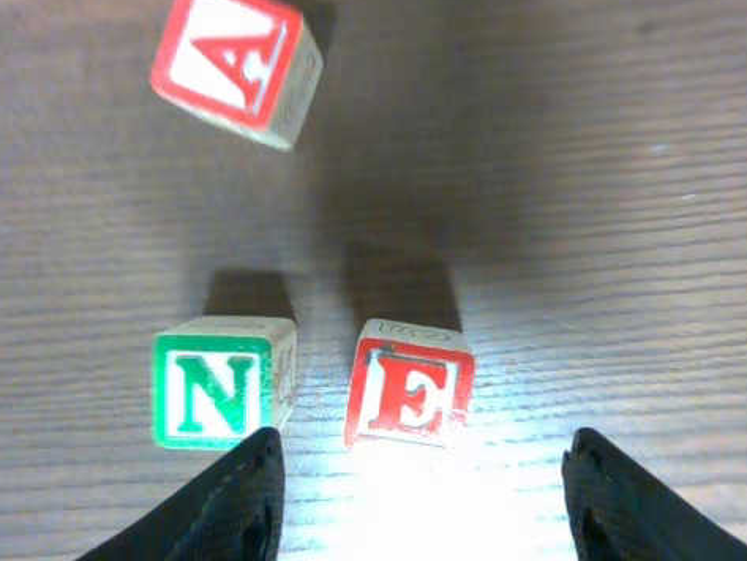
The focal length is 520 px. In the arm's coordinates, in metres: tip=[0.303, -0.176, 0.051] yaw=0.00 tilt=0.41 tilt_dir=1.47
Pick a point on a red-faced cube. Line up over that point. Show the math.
Red-faced cube: at (411, 384)
Spot straight below the gripper: (411, 405)
Offset right in the picture ≈ 0.000 m
Offset up in the picture ≈ 0.006 m
Picture right, in the arm's axes = (cos(yaw), sin(yaw)) = (cos(0.00), sin(0.00)) = (1.000, 0.000)
Picture up, in the arm's axes = (-sin(yaw), cos(yaw)) = (0.000, 1.000)
Move = offset right × picture right + offset up × picture up = 0.000 × (1.000, 0.000) + 0.006 × (0.000, 1.000) = (0.000, 0.006) m
Goal = tip + move = (0.303, -0.176) + (0.000, 0.006) = (0.303, -0.170) m
Distance to move = √(0.000² + 0.006²) = 0.006 m
Lined up to begin with (within 0.02 m)? 0.006 < 0.02, so yes
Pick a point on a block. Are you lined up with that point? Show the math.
Block: at (225, 356)
Spot straight below the gripper: (411, 405)
Offset right in the picture ≈ -0.046 m
Offset up in the picture ≈ 0.013 m
Picture right, in the arm's axes = (cos(yaw), sin(yaw)) = (cos(0.00), sin(0.00)) = (1.000, 0.000)
Picture up, in the arm's axes = (-sin(yaw), cos(yaw)) = (0.000, 1.000)
Move = offset right × picture right + offset up × picture up = -0.046 × (1.000, 0.000) + 0.013 × (0.000, 1.000) = (-0.046, 0.013) m
Goal = tip + move = (0.303, -0.176) + (-0.046, 0.013) = (0.257, -0.163) m
Distance to move = √((-0.046)² + 0.013²) = 0.048 m
Lined up (within 0.02 m)? 0.048 ≥ 0.02, so no
